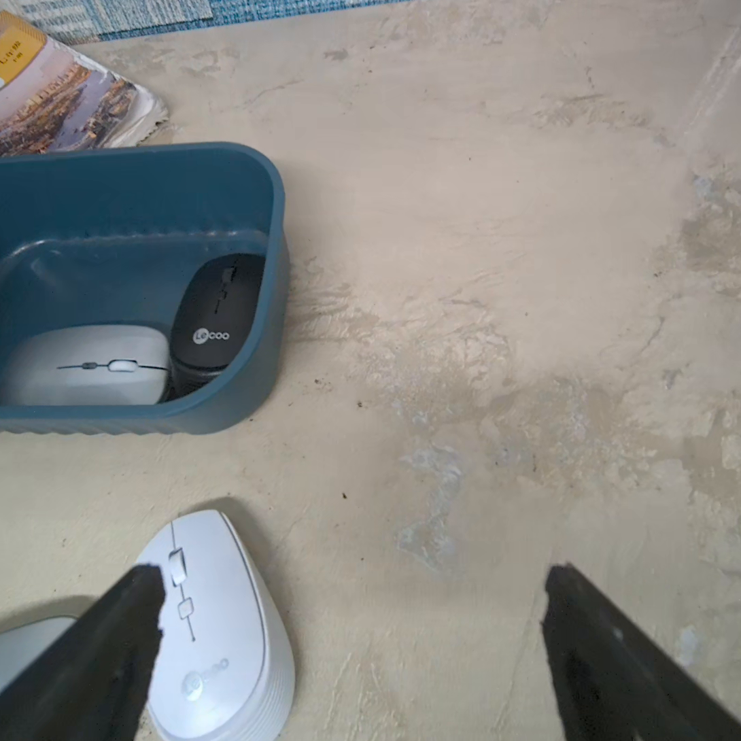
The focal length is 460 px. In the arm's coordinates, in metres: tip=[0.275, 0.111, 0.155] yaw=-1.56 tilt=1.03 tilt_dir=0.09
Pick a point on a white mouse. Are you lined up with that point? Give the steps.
White mouse: pixel (216, 638)
Where the gripper would land if lowered vertically: (390, 626)
Offset right in the picture: about -0.073 m
Offset up in the picture: about -0.006 m
Picture right, in the arm's axes = (cos(yaw), sin(yaw)) = (cos(-1.56), sin(-1.56)) = (0.011, -1.000)
Picture up, in the arm's axes = (-sin(yaw), cos(yaw)) = (1.000, 0.011)
Move = offset right * picture right + offset up * picture up = -0.073 * (0.011, -1.000) + (-0.006) * (1.000, 0.011) = (-0.007, 0.073) m
Goal = tip + move = (0.275, 0.111) + (-0.007, 0.073) = (0.268, 0.184) m
Length of the move = sqrt((-0.007)^2 + 0.073^2) = 0.073 m
Lined up (within 0.02 m)? 0.073 >= 0.02, so no
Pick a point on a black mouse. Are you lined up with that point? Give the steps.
Black mouse: pixel (212, 321)
Where the gripper would land if lowered vertically: (390, 626)
Offset right in the picture: about -0.096 m
Offset up in the picture: about 0.138 m
Picture right, in the arm's axes = (cos(yaw), sin(yaw)) = (cos(-1.56), sin(-1.56)) = (0.011, -1.000)
Picture up, in the arm's axes = (-sin(yaw), cos(yaw)) = (1.000, 0.011)
Move = offset right * picture right + offset up * picture up = -0.096 * (0.011, -1.000) + 0.138 * (1.000, 0.011) = (0.137, 0.098) m
Goal = tip + move = (0.275, 0.111) + (0.137, 0.098) = (0.412, 0.209) m
Length of the move = sqrt(0.137^2 + 0.098^2) = 0.168 m
Lined up (within 0.02 m)? 0.168 >= 0.02, so no
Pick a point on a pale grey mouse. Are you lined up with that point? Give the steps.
Pale grey mouse: pixel (88, 367)
Where the gripper would land if lowered vertically: (390, 626)
Offset right in the picture: about -0.168 m
Offset up in the picture: about 0.117 m
Picture right, in the arm's axes = (cos(yaw), sin(yaw)) = (cos(-1.56), sin(-1.56)) = (0.011, -1.000)
Picture up, in the arm's axes = (-sin(yaw), cos(yaw)) = (1.000, 0.011)
Move = offset right * picture right + offset up * picture up = -0.168 * (0.011, -1.000) + 0.117 * (1.000, 0.011) = (0.115, 0.169) m
Goal = tip + move = (0.275, 0.111) + (0.115, 0.169) = (0.390, 0.280) m
Length of the move = sqrt(0.115^2 + 0.169^2) = 0.204 m
Lined up (within 0.02 m)? 0.204 >= 0.02, so no
